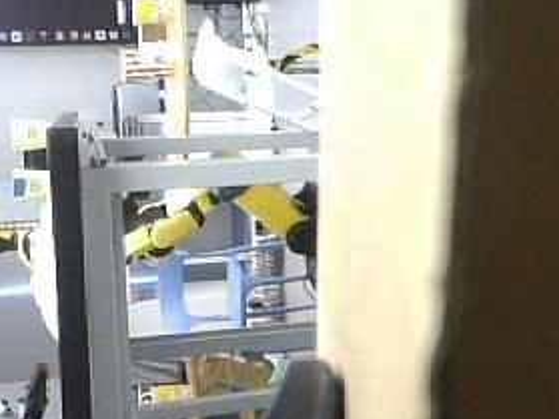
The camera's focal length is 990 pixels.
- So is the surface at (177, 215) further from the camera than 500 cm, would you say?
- No.
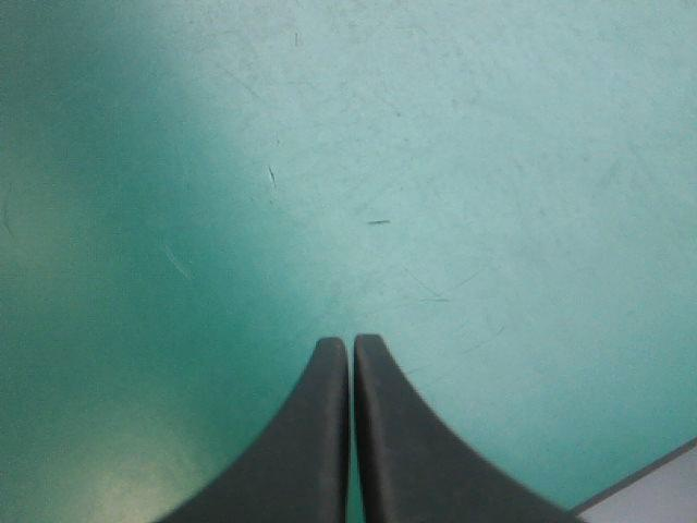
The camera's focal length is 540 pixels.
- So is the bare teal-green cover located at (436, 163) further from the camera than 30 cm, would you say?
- No.
